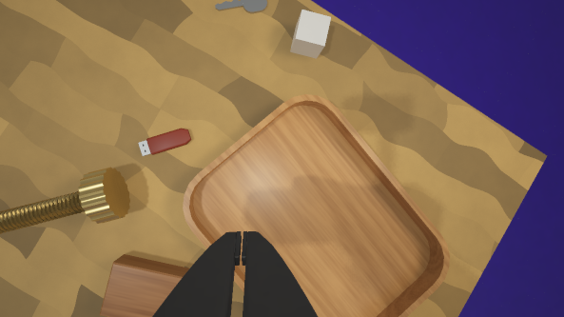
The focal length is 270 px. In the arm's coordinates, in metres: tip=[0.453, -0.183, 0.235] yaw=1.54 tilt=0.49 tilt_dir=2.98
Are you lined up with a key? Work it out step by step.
Key: at (247, 1)
Going straight down, the gripper lands at: (242, 200)
Gap right in the image ≈ 0.010 m
Gap up in the image ≈ 0.208 m
Image right, in the arm's axes = (cos(yaw), sin(yaw)) = (cos(1.54), sin(1.54)) = (0.031, 1.000)
Image up, in the arm's axes = (-sin(yaw), cos(yaw)) = (-1.000, 0.031)
Move = gap right * image right + gap up * image up = 0.010 * (0.031, 1.000) + 0.208 * (-1.000, 0.031) = (-0.208, 0.016) m
Goal = tip + move = (0.453, -0.183) + (-0.208, 0.016) = (0.245, -0.167) m
Length of the move = sqrt((-0.208)^2 + 0.016^2) = 0.209 m
Lined up (within 0.02 m)? 0.209 >= 0.02, so no
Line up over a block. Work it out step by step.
Block: at (138, 287)
Going straight down, the gripper lands at: (242, 200)
Gap right in the image ≈ -0.097 m
Gap up in the image ≈ -0.074 m
Image right, in the arm's axes = (cos(yaw), sin(yaw)) = (cos(1.54), sin(1.54)) = (0.031, 1.000)
Image up, in the arm's axes = (-sin(yaw), cos(yaw)) = (-1.000, 0.031)
Move = gap right * image right + gap up * image up = -0.097 * (0.031, 1.000) + (-0.074) * (-1.000, 0.031) = (0.071, -0.099) m
Goal = tip + move = (0.453, -0.183) + (0.071, -0.099) = (0.524, -0.282) m
Length of the move = sqrt(0.071^2 + (-0.099)^2) = 0.122 m
Lined up already (within 0.02 m)? 0.122 >= 0.02, so no
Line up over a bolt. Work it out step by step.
Bolt: at (95, 197)
Going straight down, the gripper lands at: (242, 200)
Gap right in the image ≈ -0.122 m
Gap up in the image ≈ 0.012 m
Image right, in the arm's axes = (cos(yaw), sin(yaw)) = (cos(1.54), sin(1.54)) = (0.031, 1.000)
Image up, in the arm's axes = (-sin(yaw), cos(yaw)) = (-1.000, 0.031)
Move = gap right * image right + gap up * image up = -0.122 * (0.031, 1.000) + 0.012 * (-1.000, 0.031) = (-0.016, -0.122) m
Goal = tip + move = (0.453, -0.183) + (-0.016, -0.122) = (0.437, -0.305) m
Length of the move = sqrt((-0.016)^2 + (-0.122)^2) = 0.123 m
Lined up already (within 0.02 m)? 0.123 >= 0.02, so no
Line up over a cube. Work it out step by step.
Cube: at (310, 33)
Going straight down, the gripper lands at: (242, 200)
Gap right in the image ≈ 0.069 m
Gap up in the image ≈ 0.161 m
Image right, in the arm's axes = (cos(yaw), sin(yaw)) = (cos(1.54), sin(1.54)) = (0.031, 1.000)
Image up, in the arm's axes = (-sin(yaw), cos(yaw)) = (-1.000, 0.031)
Move = gap right * image right + gap up * image up = 0.069 * (0.031, 1.000) + 0.161 * (-1.000, 0.031) = (-0.159, 0.074) m
Goal = tip + move = (0.453, -0.183) + (-0.159, 0.074) = (0.294, -0.109) m
Length of the move = sqrt((-0.159)^2 + 0.074^2) = 0.175 m
Lined up already (within 0.02 m)? 0.175 >= 0.02, so no
